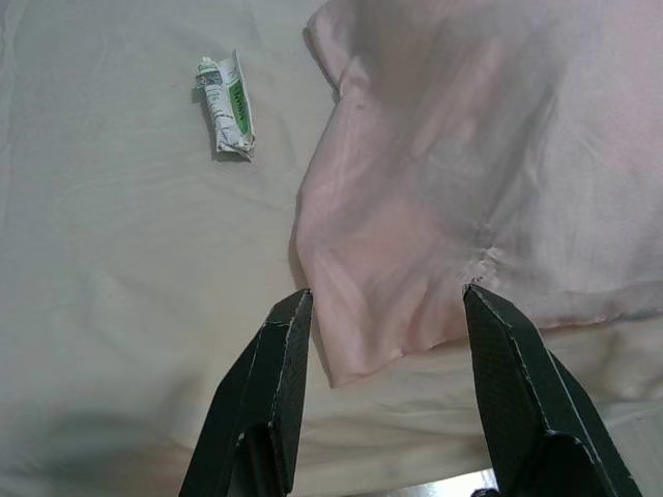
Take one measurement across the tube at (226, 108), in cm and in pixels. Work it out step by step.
True size ≈ 3.8 cm
Edges: (210, 113), (250, 103)
Apparent size = √((250 − 210)² + (113 − 103)²) = 41 px
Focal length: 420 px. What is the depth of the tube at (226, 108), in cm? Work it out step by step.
Depth = focal length × true size / apparent size = 420 × 3.8 / 41 = 38.9 cm
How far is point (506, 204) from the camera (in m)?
0.226
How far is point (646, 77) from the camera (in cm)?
22.5
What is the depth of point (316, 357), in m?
0.277
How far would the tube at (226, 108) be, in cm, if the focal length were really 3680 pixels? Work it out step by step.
Depth = focal length × true size / apparent size = 3680 × 3.8 / 41 = 341.1 cm
